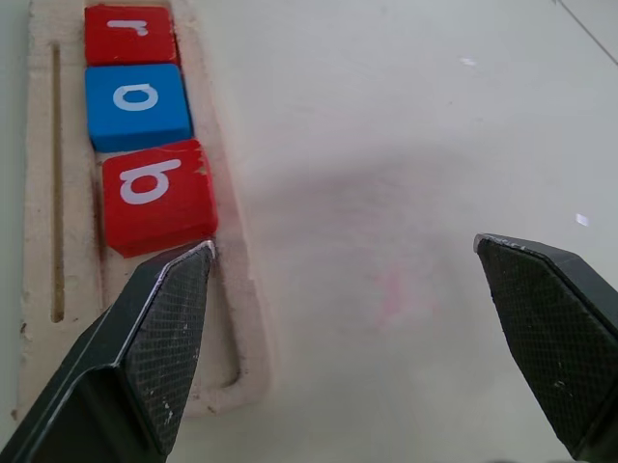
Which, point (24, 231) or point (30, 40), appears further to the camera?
point (30, 40)

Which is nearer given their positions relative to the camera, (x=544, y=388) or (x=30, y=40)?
(x=544, y=388)

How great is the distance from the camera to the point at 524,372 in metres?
0.08

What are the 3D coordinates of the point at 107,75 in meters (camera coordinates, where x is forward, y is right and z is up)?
(0.133, -0.070, 0.055)

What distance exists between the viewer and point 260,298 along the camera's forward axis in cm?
11.4

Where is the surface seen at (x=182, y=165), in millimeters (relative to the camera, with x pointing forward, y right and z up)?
(119, -39, 21)

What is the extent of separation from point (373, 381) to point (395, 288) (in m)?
0.03

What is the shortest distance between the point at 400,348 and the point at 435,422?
2.2cm

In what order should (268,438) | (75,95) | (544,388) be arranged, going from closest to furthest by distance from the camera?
(544,388)
(268,438)
(75,95)

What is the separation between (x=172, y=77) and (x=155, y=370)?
0.367 ft

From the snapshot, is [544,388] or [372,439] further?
[372,439]

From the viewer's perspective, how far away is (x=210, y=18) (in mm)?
164

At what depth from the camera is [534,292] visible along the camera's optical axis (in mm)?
77

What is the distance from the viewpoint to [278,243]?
12.3cm

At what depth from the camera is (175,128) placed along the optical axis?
0.423ft

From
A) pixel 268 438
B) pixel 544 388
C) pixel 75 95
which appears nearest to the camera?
pixel 544 388

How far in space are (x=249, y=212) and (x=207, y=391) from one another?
5.6 centimetres

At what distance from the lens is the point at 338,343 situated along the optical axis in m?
0.11

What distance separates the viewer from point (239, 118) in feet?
0.47

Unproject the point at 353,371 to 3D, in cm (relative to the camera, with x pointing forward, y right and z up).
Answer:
(11.0, 1.4, -4.1)

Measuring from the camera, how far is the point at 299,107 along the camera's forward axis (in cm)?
15.1

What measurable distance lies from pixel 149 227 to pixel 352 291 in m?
0.06
